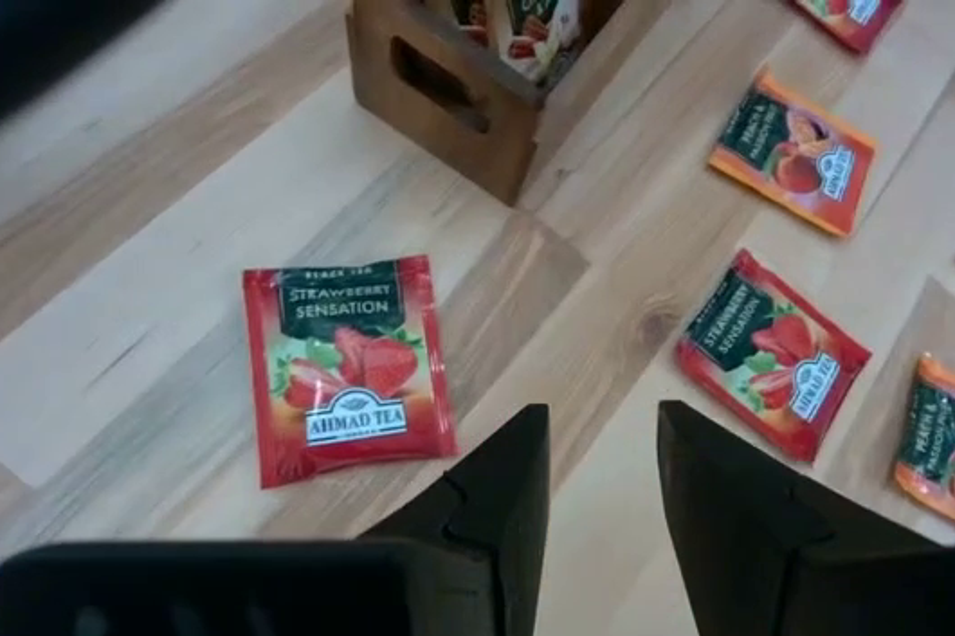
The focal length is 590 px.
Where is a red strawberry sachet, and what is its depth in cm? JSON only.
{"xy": [348, 379], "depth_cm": 20.2}
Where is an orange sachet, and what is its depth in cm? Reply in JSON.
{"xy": [790, 152], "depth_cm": 27.8}
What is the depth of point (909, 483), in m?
0.25
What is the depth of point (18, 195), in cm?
19.7
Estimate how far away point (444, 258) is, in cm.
22.7
